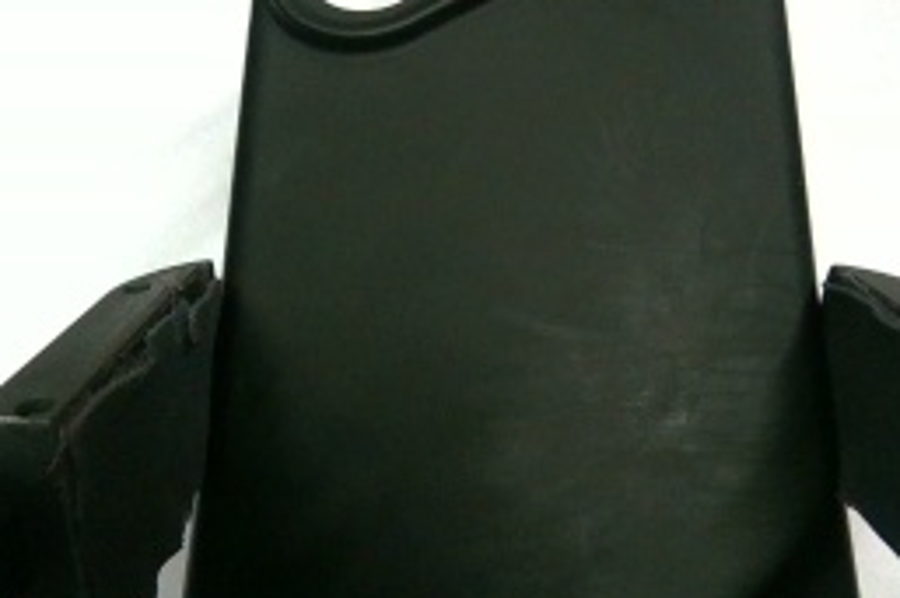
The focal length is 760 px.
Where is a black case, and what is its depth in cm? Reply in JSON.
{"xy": [523, 512], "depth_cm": 8.0}
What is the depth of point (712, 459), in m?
0.081
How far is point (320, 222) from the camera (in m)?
0.089
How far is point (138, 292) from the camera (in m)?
0.084
